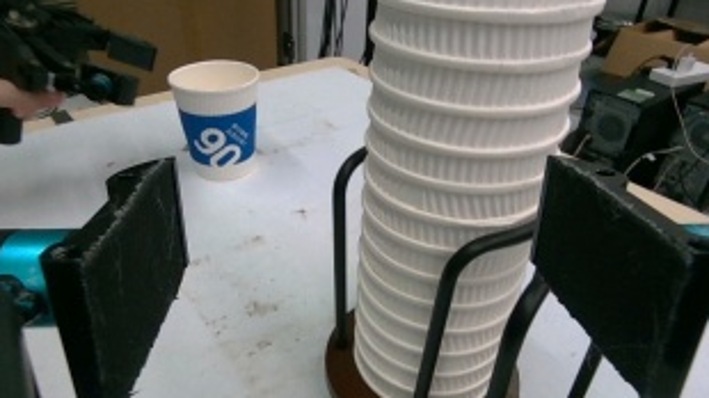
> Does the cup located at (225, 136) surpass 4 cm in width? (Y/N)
Y.
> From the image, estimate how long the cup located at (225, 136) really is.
11 cm.
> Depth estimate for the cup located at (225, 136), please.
44 cm.
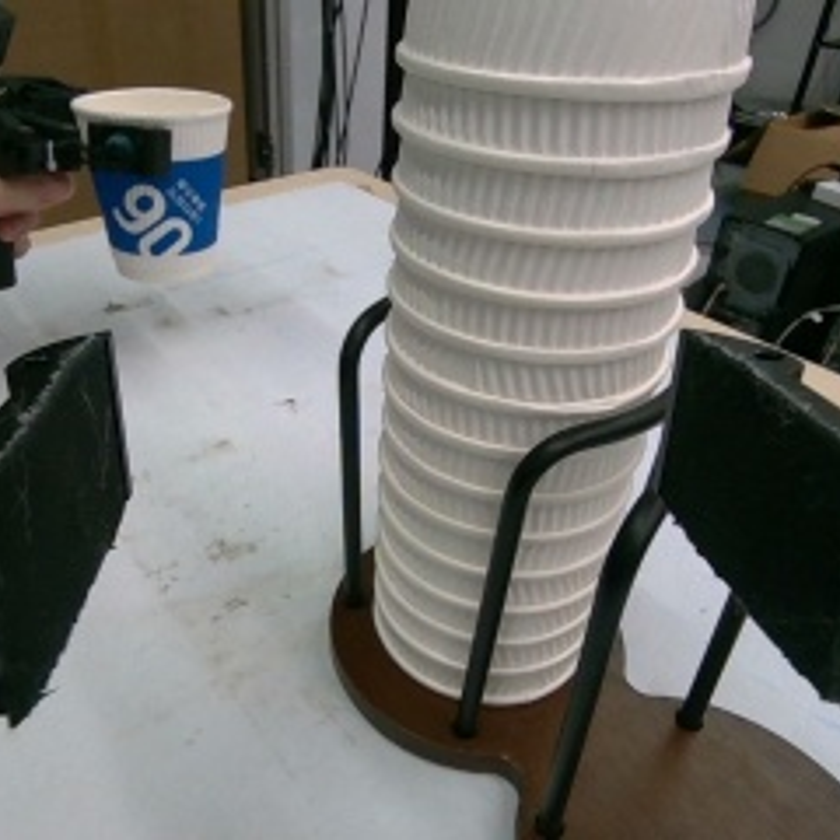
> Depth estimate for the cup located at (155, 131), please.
37 cm.
